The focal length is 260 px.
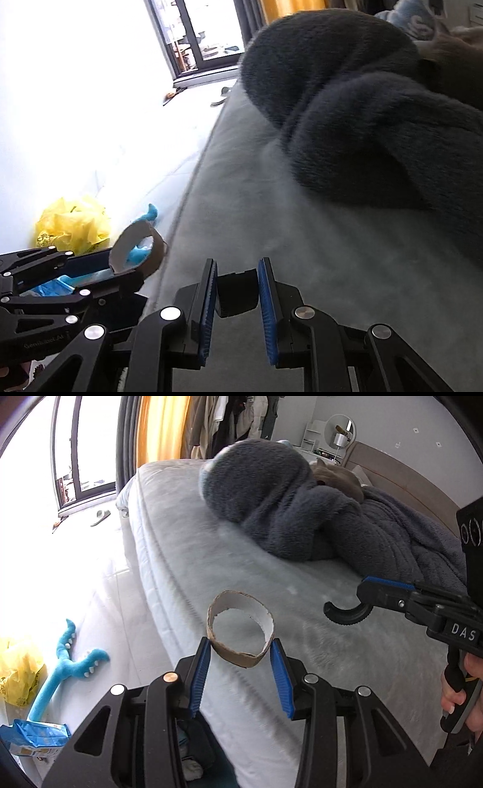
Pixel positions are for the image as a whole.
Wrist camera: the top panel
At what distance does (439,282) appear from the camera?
0.157 m

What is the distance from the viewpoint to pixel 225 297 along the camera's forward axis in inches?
4.49

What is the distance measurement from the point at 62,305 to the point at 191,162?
1072 mm

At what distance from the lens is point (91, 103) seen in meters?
1.137

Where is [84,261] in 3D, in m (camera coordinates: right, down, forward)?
(-0.132, 0.055, 0.181)

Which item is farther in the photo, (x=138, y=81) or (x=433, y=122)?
(x=138, y=81)

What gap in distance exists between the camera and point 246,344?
0.158 metres

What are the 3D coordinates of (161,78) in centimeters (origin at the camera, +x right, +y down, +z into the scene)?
(-65.2, -96.0, 184.3)

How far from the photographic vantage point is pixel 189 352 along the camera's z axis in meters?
0.065

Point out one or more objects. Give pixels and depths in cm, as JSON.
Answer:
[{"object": "black curved scrap", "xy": [237, 291], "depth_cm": 11.5}]

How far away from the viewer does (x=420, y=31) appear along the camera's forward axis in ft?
1.075

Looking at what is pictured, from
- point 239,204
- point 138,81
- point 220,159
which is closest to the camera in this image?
point 239,204

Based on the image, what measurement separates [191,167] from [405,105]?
1047 mm

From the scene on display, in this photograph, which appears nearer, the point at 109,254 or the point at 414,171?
the point at 414,171

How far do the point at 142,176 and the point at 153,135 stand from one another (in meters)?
0.425

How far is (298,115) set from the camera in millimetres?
248

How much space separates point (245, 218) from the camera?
0.814 ft

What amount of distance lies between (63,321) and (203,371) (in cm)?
10.1
